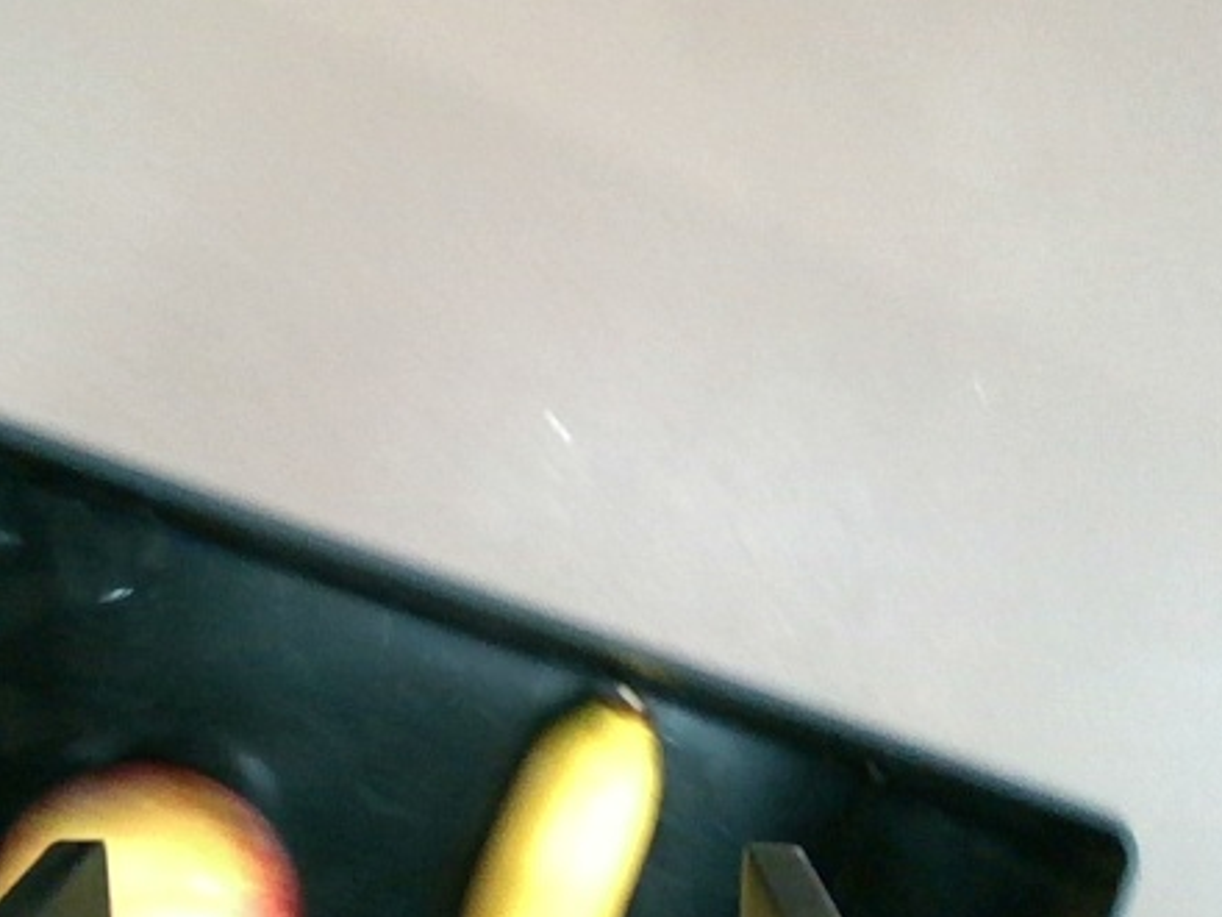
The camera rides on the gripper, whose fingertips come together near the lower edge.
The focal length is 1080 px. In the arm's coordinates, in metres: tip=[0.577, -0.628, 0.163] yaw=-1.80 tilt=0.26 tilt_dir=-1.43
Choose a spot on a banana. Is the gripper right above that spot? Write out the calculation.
Banana: pixel (562, 860)
Going straight down, the gripper lands at: (329, 712)
Error right in the picture ≈ 0.064 m
Error up in the picture ≈ -0.042 m
Picture right, in the arm's axes = (cos(yaw), sin(yaw)) = (cos(-1.80), sin(-1.80)) = (-0.227, -0.974)
Picture up, in the arm's axes = (-sin(yaw), cos(yaw)) = (0.974, -0.227)
Move = error right × picture right + error up × picture up = 0.064 × (-0.227, -0.974) + (-0.042) × (0.974, -0.227) = (-0.055, -0.053) m
Target = tip + move = (0.577, -0.628) + (-0.055, -0.053) = (0.522, -0.681) m
Distance to move = √((-0.055)² + (-0.053)²) = 0.076 m
Lined up (within 0.02 m)? 0.076 ≥ 0.02, so no
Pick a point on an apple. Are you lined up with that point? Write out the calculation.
Apple: pixel (204, 890)
Going straight down, the gripper lands at: (329, 712)
Error right in the picture ≈ -0.036 m
Error up in the picture ≈ -0.028 m
Picture right, in the arm's axes = (cos(yaw), sin(yaw)) = (cos(-1.80), sin(-1.80)) = (-0.227, -0.974)
Picture up, in the arm's axes = (-sin(yaw), cos(yaw)) = (0.974, -0.227)
Move = error right × picture right + error up × picture up = -0.036 × (-0.227, -0.974) + (-0.028) × (0.974, -0.227) = (-0.019, 0.041) m
Target = tip + move = (0.577, -0.628) + (-0.019, 0.041) = (0.558, -0.587) m
Distance to move = √((-0.019)² + 0.041²) = 0.045 m
Lined up (within 0.02 m)? 0.045 ≥ 0.02, so no
